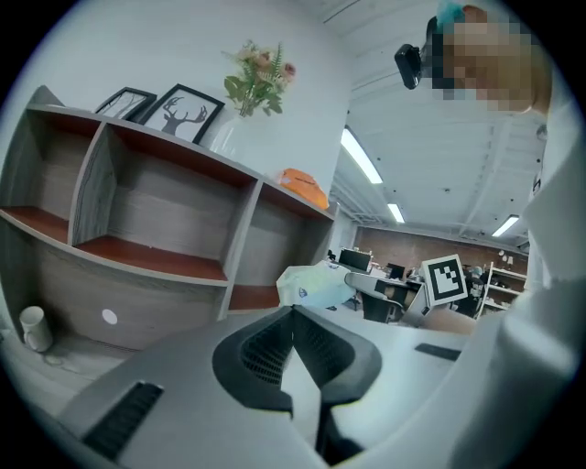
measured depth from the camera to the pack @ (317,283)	23.2 cm
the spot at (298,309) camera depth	9.8 cm
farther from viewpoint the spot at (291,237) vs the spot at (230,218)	the spot at (291,237)
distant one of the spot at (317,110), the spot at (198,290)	the spot at (317,110)
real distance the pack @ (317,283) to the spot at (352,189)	366.8 cm
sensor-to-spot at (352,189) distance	332.7 cm
